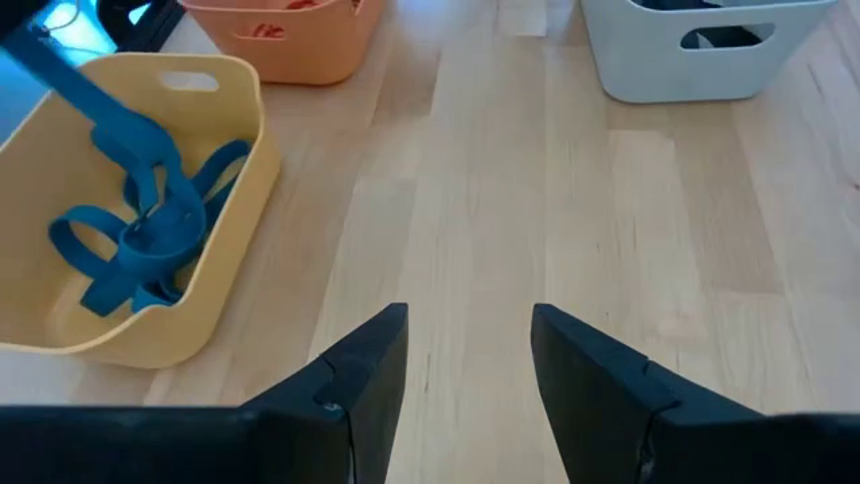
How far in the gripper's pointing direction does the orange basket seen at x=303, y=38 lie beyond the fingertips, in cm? about 27.5 cm
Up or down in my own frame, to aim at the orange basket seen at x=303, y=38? up
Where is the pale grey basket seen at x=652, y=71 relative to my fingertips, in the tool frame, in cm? right by 14.9 cm, up by 6.7 cm, forward by 24.5 cm
